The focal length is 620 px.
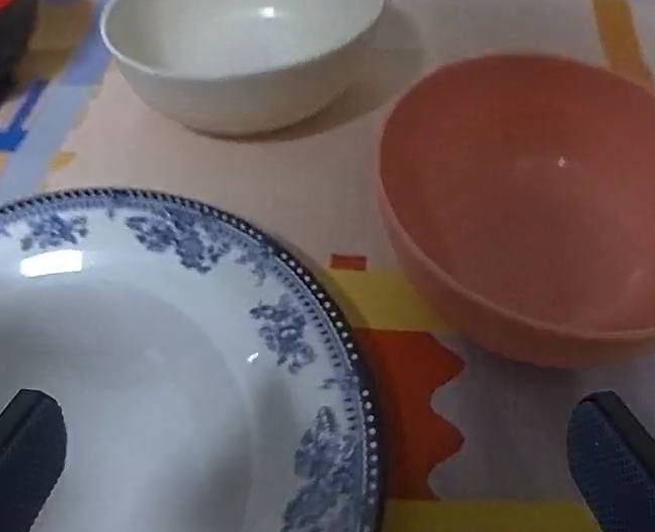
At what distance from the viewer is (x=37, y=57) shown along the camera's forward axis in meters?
0.324

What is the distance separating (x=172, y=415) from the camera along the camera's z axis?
19.1 centimetres

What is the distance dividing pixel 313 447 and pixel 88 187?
0.153 metres

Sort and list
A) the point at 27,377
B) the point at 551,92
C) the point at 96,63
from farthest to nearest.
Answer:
the point at 96,63
the point at 551,92
the point at 27,377

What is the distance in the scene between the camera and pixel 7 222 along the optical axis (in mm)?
228

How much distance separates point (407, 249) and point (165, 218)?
4.06 inches

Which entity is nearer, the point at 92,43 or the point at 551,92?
the point at 551,92

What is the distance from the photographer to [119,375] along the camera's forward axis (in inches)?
7.83

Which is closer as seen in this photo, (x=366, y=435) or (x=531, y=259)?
(x=366, y=435)

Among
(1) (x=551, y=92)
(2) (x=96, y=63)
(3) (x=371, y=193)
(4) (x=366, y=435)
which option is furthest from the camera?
(2) (x=96, y=63)

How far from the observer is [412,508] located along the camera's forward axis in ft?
0.569

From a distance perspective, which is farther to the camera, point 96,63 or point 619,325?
point 96,63

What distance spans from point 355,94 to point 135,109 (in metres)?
0.107

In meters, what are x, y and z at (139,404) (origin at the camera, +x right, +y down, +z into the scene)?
(-0.060, 0.046, 0.193)

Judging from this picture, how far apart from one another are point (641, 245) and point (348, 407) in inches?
4.75

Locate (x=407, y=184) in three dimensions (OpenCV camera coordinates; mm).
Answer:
(26, -26, 201)

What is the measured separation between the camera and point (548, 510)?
17.0cm

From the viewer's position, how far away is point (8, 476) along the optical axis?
0.085 meters

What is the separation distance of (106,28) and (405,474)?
0.692 ft

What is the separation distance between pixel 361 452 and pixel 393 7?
0.247 meters

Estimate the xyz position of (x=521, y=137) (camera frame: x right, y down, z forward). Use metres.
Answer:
(0.075, -0.048, 0.228)

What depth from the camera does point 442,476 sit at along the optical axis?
0.587 ft

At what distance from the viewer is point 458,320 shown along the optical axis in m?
0.173
